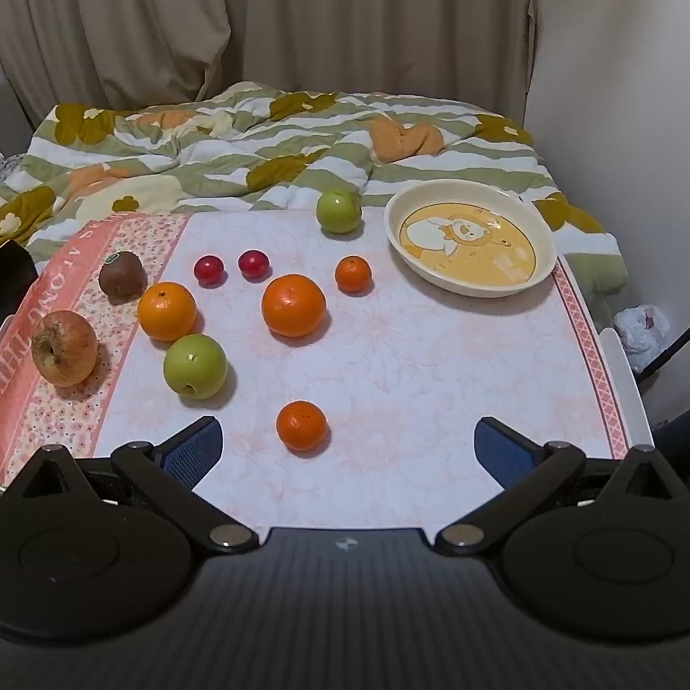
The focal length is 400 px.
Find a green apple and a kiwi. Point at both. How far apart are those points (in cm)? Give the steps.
Green apple: at (196, 362), depth ≈ 29.6 cm
Kiwi: at (120, 278), depth ≈ 37.9 cm
Gap across the image ≈ 15.1 cm
Depth gap = 37.9 - 29.6 = 8.3 cm
Distance = √(gap across the image² + depth gap²) = √(15.1² + 8.3²) = 17.2 cm
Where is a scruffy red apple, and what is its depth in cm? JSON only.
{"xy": [63, 343], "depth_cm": 28.8}
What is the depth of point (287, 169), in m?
0.854
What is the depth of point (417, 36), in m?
1.155
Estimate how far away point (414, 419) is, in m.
0.312
